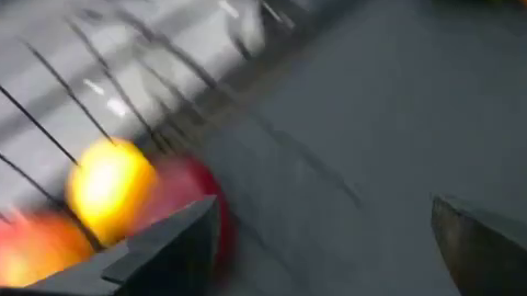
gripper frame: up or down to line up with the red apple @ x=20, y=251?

down

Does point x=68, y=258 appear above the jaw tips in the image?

no

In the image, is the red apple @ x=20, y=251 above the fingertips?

no

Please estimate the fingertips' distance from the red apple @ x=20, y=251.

roughly 208 mm

